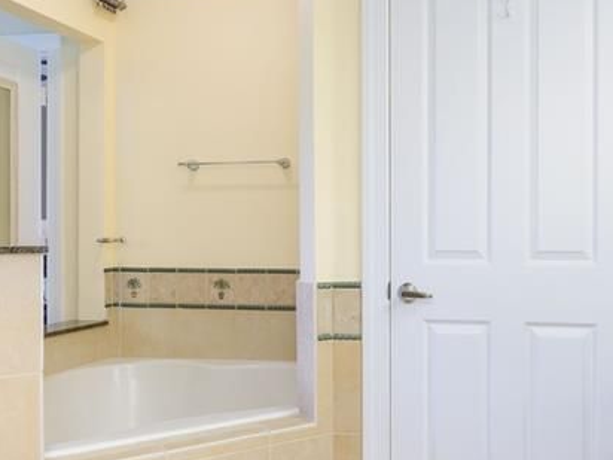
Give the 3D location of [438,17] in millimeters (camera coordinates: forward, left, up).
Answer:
(1891, -435, 682)

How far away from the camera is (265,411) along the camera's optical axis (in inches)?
80.5

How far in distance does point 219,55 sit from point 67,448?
1.85m

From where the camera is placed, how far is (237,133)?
295 cm

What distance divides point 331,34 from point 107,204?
5.27 ft

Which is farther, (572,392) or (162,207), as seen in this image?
(162,207)

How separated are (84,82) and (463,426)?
242cm

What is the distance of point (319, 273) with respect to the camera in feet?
6.56

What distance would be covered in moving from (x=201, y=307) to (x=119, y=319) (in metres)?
0.42

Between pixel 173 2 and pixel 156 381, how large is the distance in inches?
70.2

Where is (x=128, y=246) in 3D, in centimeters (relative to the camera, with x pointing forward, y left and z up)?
(316, 82, -8)

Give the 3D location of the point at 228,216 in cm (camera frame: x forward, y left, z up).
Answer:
(298, 33, 6)

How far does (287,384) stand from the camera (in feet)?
8.81

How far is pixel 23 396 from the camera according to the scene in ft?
5.55

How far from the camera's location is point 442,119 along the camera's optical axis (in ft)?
6.18

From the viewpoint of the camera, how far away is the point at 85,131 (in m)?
3.16

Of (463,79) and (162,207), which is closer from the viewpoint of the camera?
(463,79)

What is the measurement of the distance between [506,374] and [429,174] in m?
0.68

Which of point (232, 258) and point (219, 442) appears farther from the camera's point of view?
point (232, 258)

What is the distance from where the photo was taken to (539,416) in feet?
5.78

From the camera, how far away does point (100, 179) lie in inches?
123
